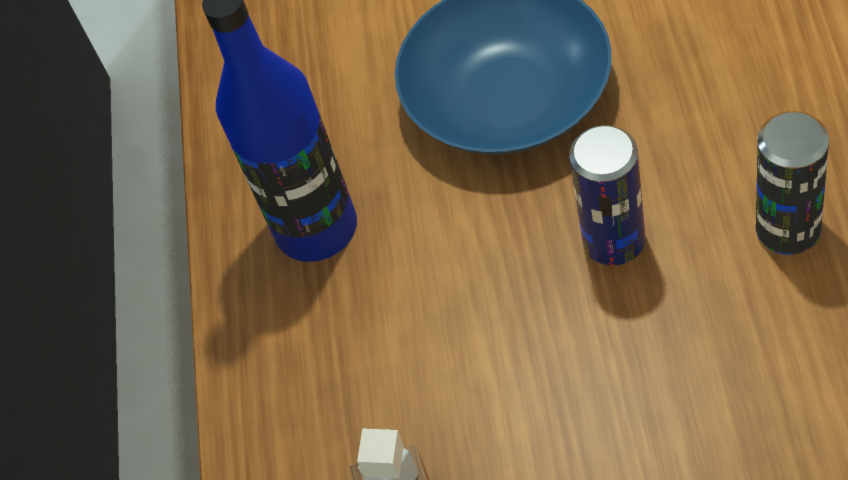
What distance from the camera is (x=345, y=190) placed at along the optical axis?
1330mm

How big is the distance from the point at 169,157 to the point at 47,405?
57.1 centimetres

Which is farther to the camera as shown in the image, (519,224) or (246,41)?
(519,224)

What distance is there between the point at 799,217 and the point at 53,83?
3.712 feet

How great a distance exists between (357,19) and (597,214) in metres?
0.382

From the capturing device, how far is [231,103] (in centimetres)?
119.3

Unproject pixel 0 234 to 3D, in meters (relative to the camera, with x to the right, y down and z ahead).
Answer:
(-0.466, -0.006, 1.709)

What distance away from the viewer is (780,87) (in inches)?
54.04

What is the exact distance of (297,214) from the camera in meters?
1.294

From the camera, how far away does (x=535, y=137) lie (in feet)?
4.508

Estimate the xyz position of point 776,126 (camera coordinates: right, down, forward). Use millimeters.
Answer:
(270, -87, 1190)

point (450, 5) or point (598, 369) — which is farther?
point (450, 5)

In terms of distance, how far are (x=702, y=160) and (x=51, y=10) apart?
42.34 inches

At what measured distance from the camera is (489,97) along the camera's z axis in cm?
141.6

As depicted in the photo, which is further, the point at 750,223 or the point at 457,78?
the point at 457,78

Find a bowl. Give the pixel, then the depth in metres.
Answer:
(502, 71), 1.429 metres

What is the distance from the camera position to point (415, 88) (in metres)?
1.407

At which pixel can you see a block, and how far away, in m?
[380,453], 1.109 m

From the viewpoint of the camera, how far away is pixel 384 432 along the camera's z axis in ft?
3.667
